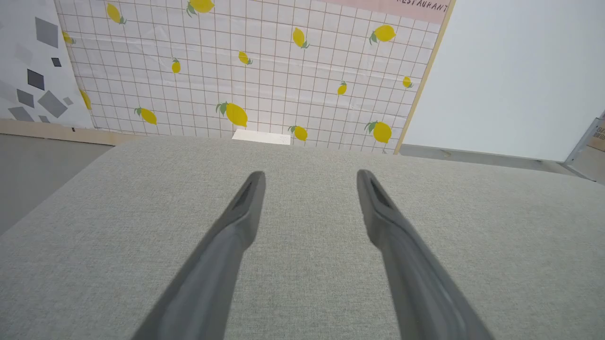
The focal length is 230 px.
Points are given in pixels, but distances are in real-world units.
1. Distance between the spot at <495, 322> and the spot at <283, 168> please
0.286m
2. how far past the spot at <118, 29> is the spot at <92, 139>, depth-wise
0.223m
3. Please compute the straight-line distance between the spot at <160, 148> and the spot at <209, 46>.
0.539m
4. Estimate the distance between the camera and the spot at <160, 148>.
0.376m
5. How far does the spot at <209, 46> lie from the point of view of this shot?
0.763m
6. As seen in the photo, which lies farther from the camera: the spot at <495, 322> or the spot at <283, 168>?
The spot at <283, 168>
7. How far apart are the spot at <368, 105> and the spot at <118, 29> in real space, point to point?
0.901m
